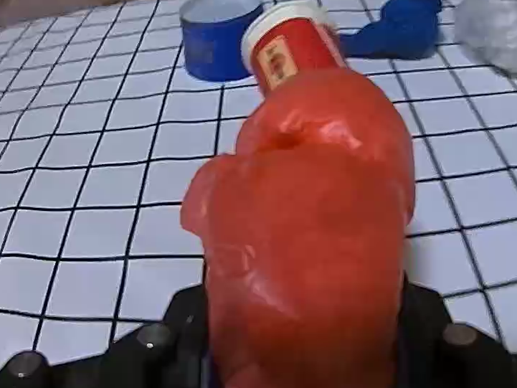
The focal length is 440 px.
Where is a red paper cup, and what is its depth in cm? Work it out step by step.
Pixel: (290, 39)
Edge pixels: (243, 59), (334, 27)
Span in the image = √((334 − 243)² + (59 − 27)²) = 96 px
True span ≈ 6.3 cm
Depth = focal length × true span ÷ span in the image = 440 × 6.3 ÷ 96 = 28.9 cm
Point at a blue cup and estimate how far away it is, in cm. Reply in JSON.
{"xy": [215, 20], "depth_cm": 31.9}
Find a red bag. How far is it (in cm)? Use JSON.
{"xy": [302, 218], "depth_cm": 8.5}
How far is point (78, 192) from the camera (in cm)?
25.8
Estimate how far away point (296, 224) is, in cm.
8.4
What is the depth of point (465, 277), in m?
0.20
